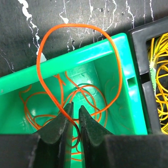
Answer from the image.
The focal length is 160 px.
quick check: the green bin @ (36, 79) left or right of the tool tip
Left
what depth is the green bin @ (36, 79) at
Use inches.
Around 4.0 in
